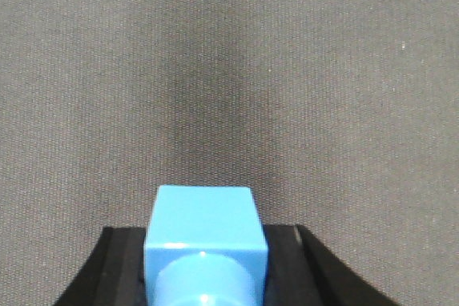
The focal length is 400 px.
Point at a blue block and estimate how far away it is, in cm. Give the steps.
Position in the image: (207, 251)
Edges: (144, 269), (265, 269)
Size in the image = 265 - 144 = 121 px
Real size: about 2.6 cm
Depth = focal length * real size / size in the image = 400 * 2.6 / 121 = 8.6 cm
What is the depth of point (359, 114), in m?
0.253
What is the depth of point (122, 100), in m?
0.257
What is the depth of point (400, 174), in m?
0.249
